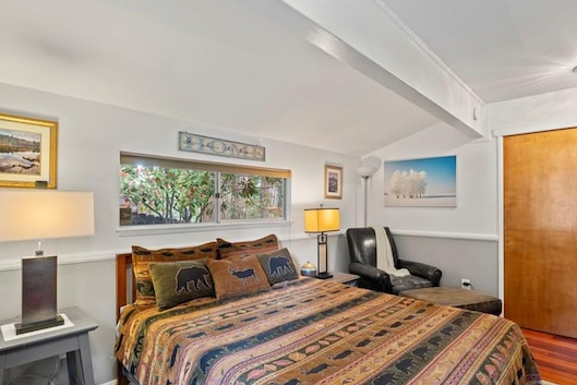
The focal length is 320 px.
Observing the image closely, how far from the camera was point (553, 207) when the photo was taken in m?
3.35

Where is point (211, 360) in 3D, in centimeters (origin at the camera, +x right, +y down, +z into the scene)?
(-36, 79, 148)

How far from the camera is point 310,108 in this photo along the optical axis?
3.10m

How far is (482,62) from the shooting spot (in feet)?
8.44

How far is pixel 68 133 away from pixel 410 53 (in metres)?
2.35

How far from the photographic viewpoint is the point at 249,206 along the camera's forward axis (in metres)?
3.46

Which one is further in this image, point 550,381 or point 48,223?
point 550,381

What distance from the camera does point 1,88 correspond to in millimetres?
1966

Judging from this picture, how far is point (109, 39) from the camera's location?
6.03 feet

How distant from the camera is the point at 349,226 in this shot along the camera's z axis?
455 centimetres

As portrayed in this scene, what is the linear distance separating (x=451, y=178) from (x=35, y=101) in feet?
13.7

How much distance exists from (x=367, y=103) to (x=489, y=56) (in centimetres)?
107

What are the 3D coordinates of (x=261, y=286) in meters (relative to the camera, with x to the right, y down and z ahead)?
(-0.22, 0.76, 2.58)

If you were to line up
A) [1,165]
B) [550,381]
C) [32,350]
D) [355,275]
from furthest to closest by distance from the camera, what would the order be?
[355,275] → [550,381] → [1,165] → [32,350]

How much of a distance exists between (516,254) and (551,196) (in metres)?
0.70

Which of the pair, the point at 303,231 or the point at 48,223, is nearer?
the point at 48,223

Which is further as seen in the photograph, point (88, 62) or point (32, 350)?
point (88, 62)

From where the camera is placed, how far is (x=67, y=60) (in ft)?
6.37

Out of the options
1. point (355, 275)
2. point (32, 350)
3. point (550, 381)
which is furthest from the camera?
point (355, 275)

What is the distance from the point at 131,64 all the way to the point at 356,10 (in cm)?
140

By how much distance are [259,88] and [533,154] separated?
3.01 metres

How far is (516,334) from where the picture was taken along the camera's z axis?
6.17ft

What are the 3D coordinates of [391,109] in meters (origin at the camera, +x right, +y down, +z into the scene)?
(1.10, -0.88, 3.51)
